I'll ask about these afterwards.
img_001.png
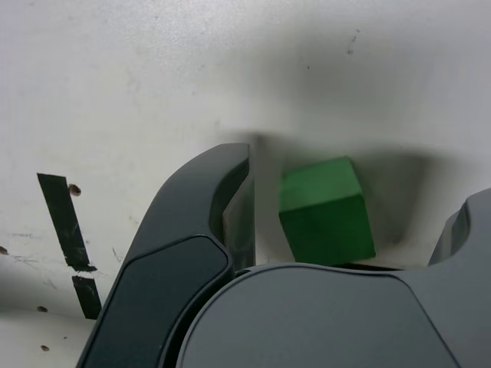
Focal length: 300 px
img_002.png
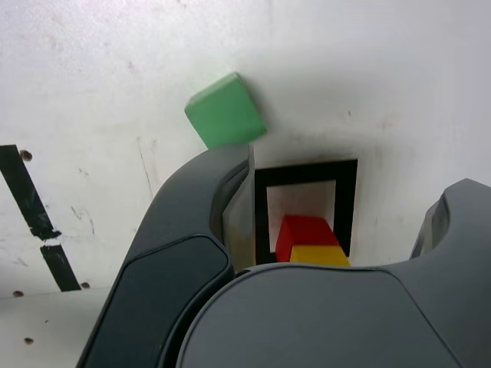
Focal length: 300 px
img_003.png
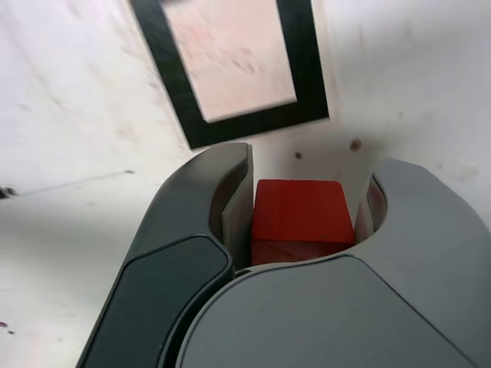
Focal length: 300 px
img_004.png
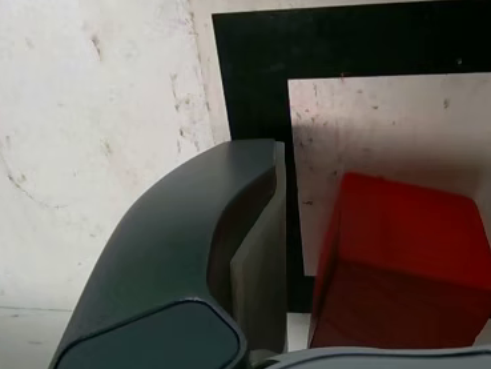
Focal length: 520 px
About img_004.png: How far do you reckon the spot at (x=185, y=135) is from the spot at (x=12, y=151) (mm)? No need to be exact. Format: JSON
{"result_mm": 59}
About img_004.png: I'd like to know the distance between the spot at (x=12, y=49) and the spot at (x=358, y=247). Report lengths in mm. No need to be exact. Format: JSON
{"result_mm": 109}
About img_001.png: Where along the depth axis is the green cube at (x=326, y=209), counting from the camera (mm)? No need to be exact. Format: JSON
{"result_mm": 134}
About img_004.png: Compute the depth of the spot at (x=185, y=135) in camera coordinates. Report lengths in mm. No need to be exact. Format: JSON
{"result_mm": 154}
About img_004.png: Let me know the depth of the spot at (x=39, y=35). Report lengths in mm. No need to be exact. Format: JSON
{"result_mm": 145}
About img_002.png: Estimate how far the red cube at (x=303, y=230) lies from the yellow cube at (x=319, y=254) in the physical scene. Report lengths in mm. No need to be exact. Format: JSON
{"result_mm": 32}
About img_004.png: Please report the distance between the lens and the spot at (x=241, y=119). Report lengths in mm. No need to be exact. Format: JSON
{"result_mm": 148}
